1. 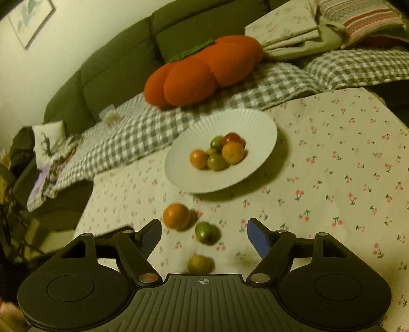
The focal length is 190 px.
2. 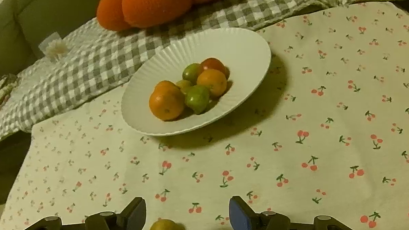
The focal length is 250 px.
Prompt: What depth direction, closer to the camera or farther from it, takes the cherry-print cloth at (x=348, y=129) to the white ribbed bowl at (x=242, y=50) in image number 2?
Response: farther

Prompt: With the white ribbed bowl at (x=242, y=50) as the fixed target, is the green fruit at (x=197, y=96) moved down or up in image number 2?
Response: up

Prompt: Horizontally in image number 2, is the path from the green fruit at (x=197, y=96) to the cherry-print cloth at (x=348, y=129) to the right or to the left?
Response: right

